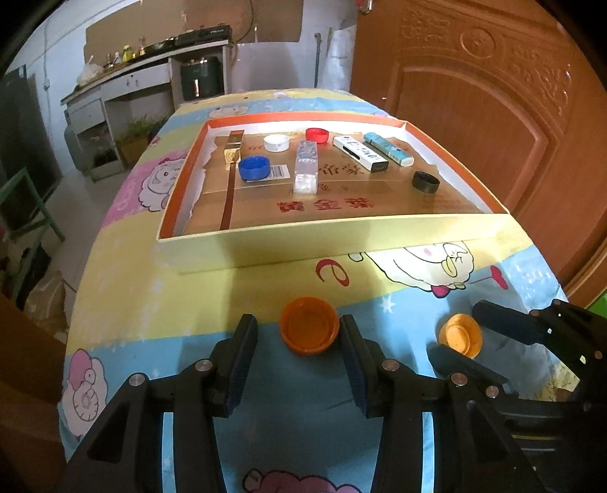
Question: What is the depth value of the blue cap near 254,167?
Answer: About 0.202 m

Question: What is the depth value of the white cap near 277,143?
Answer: About 0.244 m

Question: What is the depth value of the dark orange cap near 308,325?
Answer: About 0.120 m

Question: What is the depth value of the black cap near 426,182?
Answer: About 0.208 m

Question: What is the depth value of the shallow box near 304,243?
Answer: About 0.142 m

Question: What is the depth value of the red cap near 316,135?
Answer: About 0.264 m

